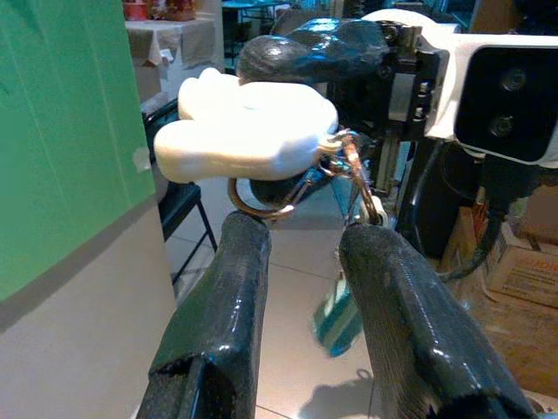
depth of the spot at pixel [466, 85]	14.3 centimetres.
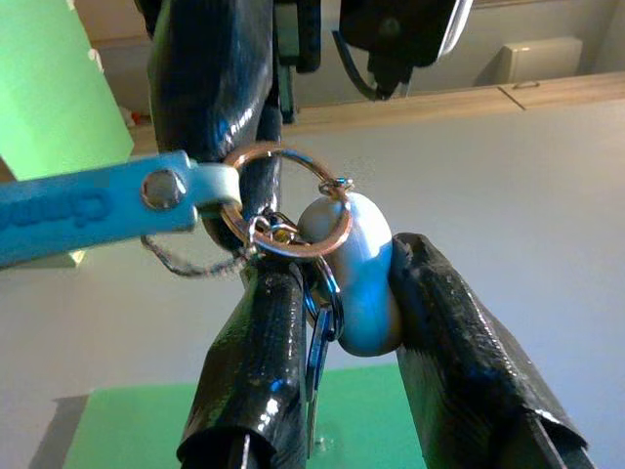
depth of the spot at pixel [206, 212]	7.5 centimetres.
